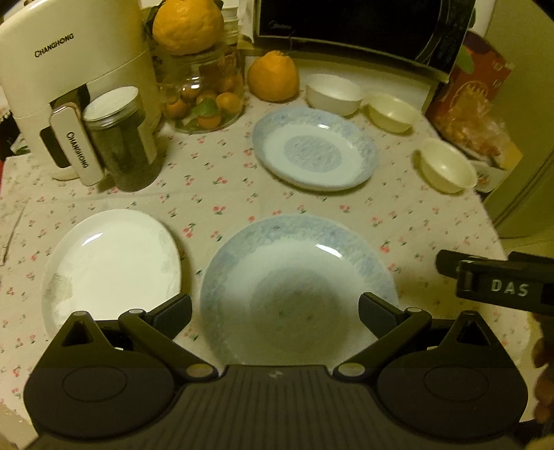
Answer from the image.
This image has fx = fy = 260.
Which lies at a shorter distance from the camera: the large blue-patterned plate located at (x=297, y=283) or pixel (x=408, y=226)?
Should be the large blue-patterned plate located at (x=297, y=283).

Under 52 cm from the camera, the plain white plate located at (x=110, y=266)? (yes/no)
Yes

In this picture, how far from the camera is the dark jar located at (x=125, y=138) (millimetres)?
Maybe 237 mm.

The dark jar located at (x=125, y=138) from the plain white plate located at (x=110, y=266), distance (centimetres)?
It's about 14.1 cm.

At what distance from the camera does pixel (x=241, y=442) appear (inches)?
Somewhere near 1.4 in.

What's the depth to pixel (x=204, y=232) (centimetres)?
About 27.3 cm.

